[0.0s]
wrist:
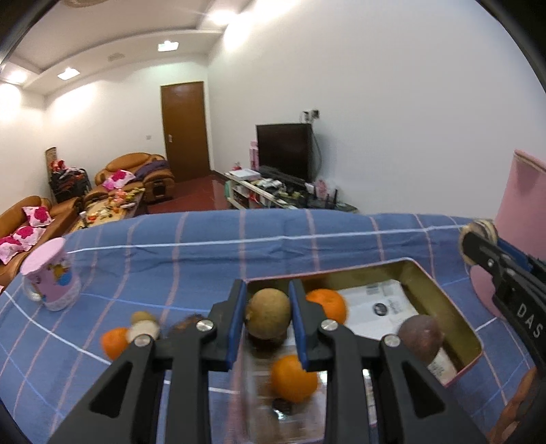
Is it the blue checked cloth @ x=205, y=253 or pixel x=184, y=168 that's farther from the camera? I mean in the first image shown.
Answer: Pixel x=184, y=168
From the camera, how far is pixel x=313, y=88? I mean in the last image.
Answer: 1.311 m
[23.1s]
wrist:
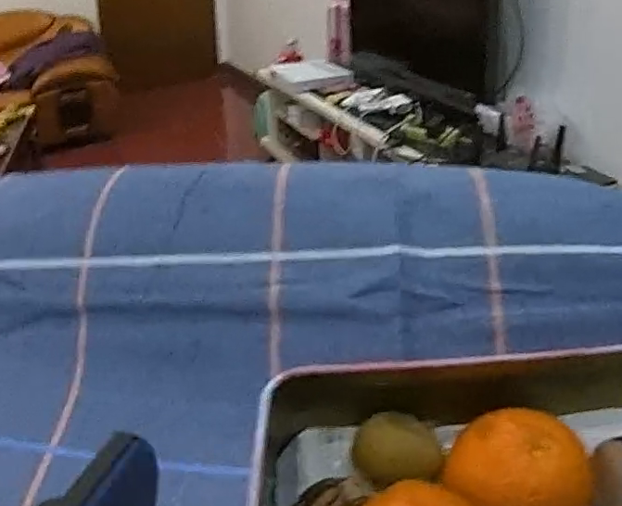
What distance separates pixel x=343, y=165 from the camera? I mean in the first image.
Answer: 1.333 m
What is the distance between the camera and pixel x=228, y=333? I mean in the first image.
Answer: 0.077 m
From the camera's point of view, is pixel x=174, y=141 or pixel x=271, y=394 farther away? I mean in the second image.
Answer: Pixel x=174, y=141
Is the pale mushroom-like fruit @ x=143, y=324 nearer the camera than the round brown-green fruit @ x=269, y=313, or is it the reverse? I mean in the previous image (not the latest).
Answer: The round brown-green fruit
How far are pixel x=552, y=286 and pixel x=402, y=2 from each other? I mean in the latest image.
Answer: 1.665 m
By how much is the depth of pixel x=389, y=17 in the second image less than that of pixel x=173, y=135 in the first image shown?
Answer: 1.792 m
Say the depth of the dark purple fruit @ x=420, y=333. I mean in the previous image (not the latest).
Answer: 0.118 m
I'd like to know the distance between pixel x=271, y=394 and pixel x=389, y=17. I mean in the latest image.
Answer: 1.806 m
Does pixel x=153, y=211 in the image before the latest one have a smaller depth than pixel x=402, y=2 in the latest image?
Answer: No
